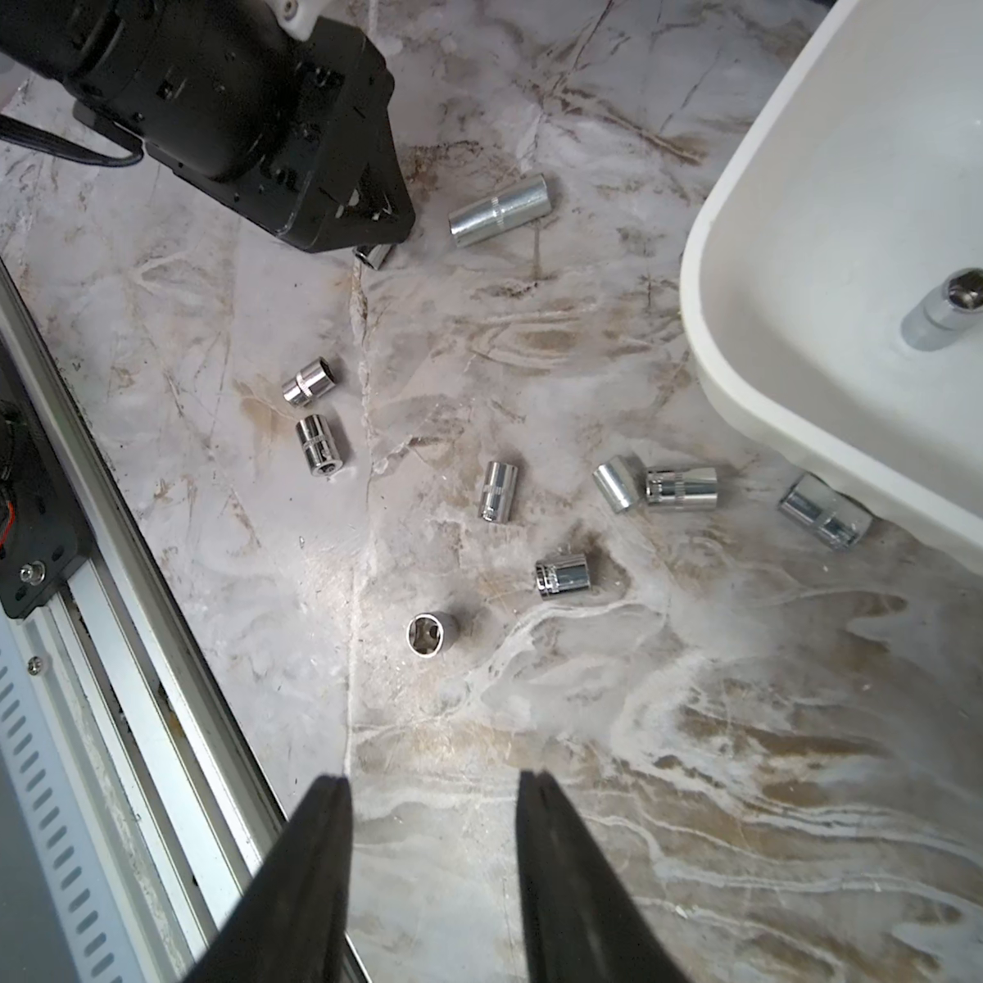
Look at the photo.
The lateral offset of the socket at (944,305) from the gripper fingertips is 0.17 meters to the right.
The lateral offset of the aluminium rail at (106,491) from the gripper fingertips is 0.20 meters to the left.
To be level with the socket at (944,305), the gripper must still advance 0.13 meters.
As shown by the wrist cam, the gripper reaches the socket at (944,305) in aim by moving up.
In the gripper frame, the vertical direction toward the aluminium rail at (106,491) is down.
